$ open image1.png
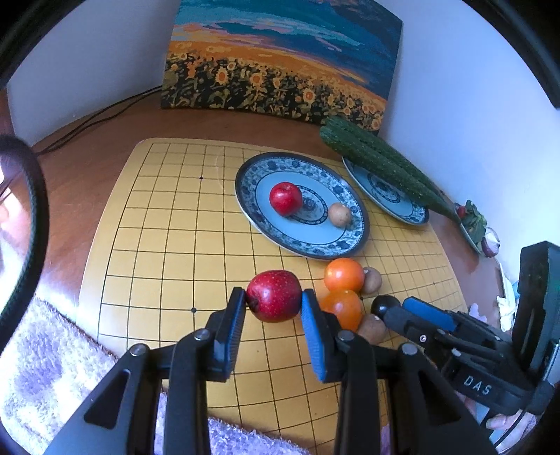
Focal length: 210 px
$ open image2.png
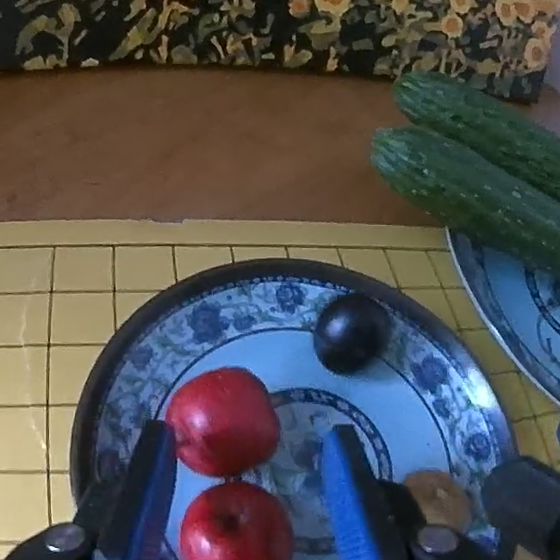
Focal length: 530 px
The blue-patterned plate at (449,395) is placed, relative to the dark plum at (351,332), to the right in this shot.
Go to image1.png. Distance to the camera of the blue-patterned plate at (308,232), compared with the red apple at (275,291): farther.
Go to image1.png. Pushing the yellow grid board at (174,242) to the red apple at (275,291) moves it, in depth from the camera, closer
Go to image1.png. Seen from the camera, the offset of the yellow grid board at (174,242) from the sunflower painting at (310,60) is 0.152 m left, 0.345 m down and 0.143 m back.
